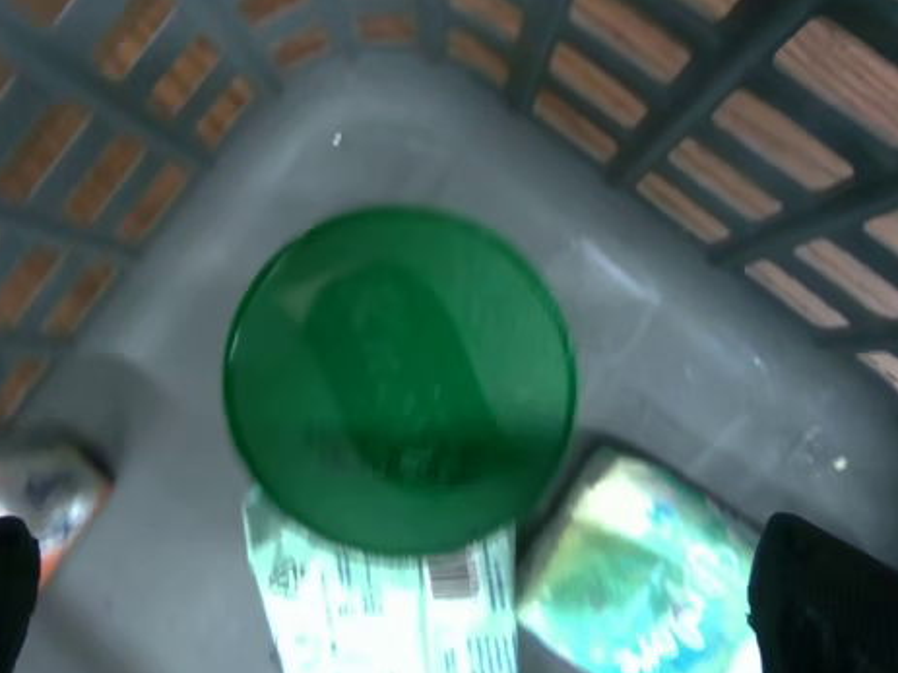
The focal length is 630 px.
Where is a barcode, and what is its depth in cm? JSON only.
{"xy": [452, 571], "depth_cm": 17.6}
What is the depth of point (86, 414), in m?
0.210
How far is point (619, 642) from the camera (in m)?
0.165
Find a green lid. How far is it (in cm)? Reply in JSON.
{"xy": [404, 377], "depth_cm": 11.3}
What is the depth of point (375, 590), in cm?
17.8
